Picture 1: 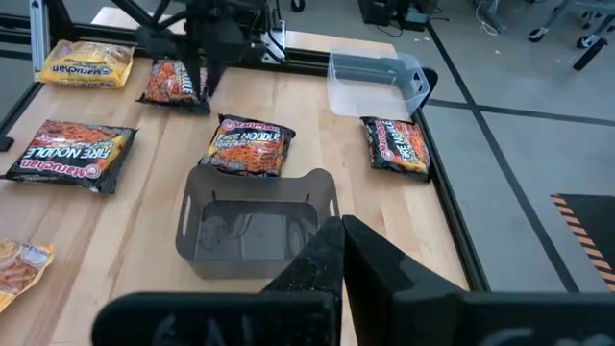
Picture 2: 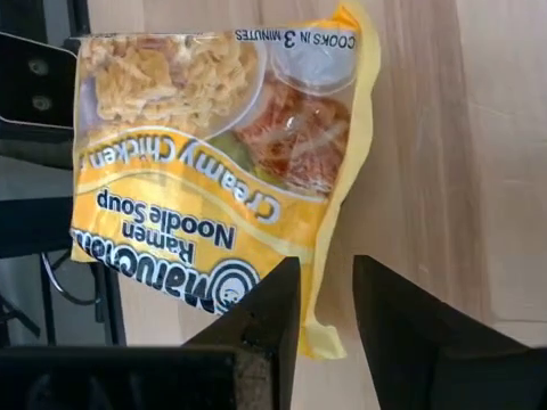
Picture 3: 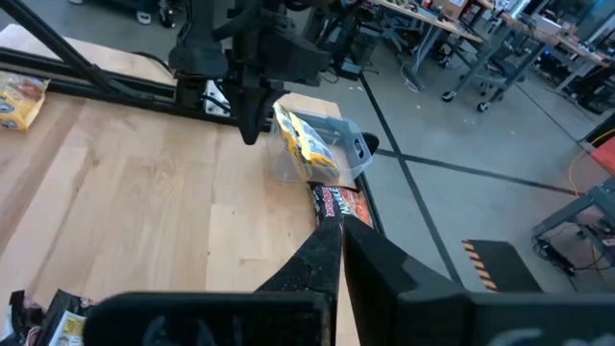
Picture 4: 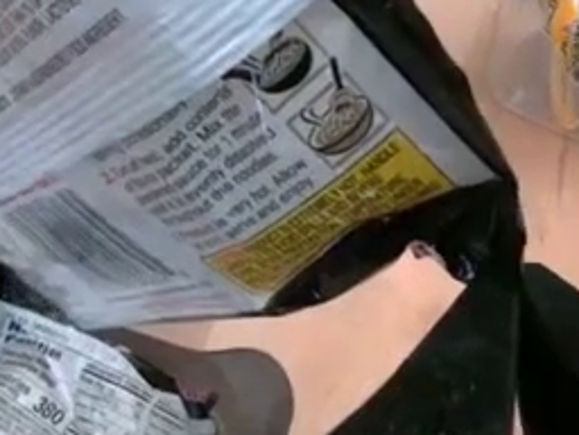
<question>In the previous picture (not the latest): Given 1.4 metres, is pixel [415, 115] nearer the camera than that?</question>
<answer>no</answer>
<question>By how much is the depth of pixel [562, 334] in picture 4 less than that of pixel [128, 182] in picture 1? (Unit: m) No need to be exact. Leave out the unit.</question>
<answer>0.39</answer>
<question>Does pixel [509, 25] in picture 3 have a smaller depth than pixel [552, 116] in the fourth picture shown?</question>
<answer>no</answer>
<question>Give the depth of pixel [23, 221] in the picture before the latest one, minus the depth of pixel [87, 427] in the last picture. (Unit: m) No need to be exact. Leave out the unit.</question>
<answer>0.10</answer>
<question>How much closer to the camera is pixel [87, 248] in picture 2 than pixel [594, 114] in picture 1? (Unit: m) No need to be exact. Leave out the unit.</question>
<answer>2.26</answer>
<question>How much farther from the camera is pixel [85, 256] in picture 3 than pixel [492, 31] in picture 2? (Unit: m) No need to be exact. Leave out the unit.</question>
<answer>0.29</answer>
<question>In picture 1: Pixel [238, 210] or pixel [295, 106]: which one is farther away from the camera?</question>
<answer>pixel [295, 106]</answer>
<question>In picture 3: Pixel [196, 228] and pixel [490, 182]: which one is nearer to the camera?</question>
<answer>pixel [196, 228]</answer>
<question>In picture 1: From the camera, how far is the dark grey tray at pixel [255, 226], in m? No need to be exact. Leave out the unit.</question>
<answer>0.46</answer>
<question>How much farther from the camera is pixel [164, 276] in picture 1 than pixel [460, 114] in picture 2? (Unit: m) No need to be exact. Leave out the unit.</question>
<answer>0.28</answer>
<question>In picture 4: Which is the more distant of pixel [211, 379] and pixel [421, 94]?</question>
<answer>pixel [211, 379]</answer>
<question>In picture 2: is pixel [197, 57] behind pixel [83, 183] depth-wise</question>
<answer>no</answer>
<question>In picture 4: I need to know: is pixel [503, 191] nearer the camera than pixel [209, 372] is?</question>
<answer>yes</answer>
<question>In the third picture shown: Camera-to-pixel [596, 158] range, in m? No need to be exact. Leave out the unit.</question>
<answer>4.05</answer>
